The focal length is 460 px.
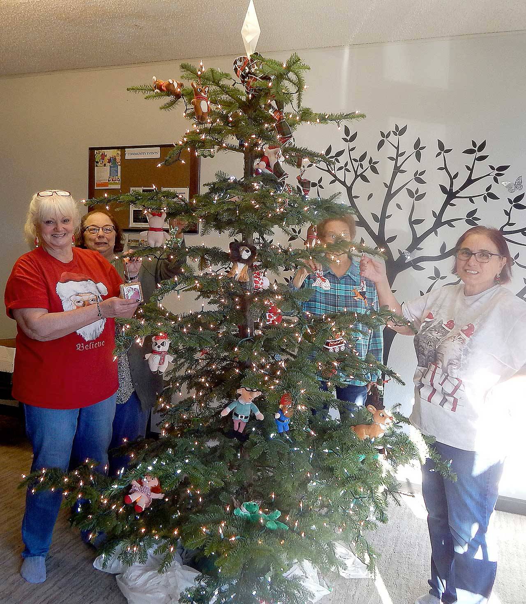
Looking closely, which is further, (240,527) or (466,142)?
(466,142)

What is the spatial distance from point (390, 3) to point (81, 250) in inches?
71.9

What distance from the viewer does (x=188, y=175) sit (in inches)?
121

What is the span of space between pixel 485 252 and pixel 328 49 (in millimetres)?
1770

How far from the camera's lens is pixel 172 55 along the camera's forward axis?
2949mm

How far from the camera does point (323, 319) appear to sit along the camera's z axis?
147 centimetres

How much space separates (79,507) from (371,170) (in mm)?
2234

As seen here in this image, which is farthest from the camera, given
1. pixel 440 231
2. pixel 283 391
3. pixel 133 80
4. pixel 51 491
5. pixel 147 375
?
pixel 133 80

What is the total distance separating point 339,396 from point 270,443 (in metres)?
0.86

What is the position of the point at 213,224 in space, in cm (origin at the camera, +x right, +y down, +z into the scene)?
(-16, -25, 149)

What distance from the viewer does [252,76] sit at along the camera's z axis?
138 cm

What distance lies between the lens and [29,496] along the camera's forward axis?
181cm

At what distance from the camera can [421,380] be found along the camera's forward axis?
1654mm

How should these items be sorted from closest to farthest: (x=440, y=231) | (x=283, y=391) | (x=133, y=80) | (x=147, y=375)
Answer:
1. (x=283, y=391)
2. (x=147, y=375)
3. (x=440, y=231)
4. (x=133, y=80)

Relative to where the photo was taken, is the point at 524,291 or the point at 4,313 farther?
the point at 4,313

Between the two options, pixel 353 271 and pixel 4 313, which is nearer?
pixel 353 271

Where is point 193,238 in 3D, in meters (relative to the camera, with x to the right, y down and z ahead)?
(-0.48, -0.43, 3.13)

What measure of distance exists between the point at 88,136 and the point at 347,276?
2.36m

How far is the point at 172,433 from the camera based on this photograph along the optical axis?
5.37 feet

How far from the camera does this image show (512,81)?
7.82 feet

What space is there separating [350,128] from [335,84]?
0.91ft

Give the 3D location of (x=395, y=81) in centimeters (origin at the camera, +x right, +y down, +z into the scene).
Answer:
(75, -124, 258)

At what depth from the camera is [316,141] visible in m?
2.77
